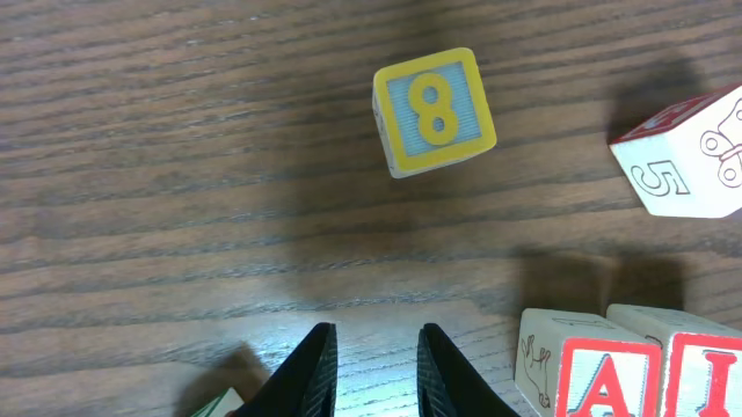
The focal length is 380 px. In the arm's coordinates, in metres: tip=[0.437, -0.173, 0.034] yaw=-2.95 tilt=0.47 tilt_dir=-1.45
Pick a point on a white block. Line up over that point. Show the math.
White block: pixel (702, 343)
Spot straight below the gripper: (366, 303)
Error right in the image ≈ 0.097 m
Error up in the image ≈ -0.005 m
Image right, in the arm's axes = (cos(yaw), sin(yaw)) = (cos(-2.95), sin(-2.95)) = (-0.982, -0.190)
Image up, in the arm's axes = (-sin(yaw), cos(yaw)) = (0.190, -0.982)
Move = error right × image right + error up × image up = 0.097 × (-0.982, -0.190) + (-0.005) × (0.190, -0.982) = (-0.096, -0.014) m
Target = tip + move = (0.437, -0.173) + (-0.096, -0.014) = (0.341, -0.187) m
Length of the move = √((-0.096)² + (-0.014)²) = 0.097 m
Lined up before moving (within 0.02 m)? 0.097 ≥ 0.02, so no
